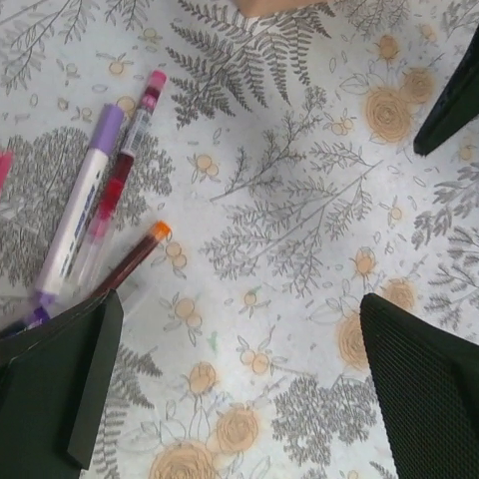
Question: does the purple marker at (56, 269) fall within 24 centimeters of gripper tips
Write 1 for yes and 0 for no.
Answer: 1

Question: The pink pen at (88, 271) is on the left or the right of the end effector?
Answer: left

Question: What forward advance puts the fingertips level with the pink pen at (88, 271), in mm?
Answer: About 63 millimeters.

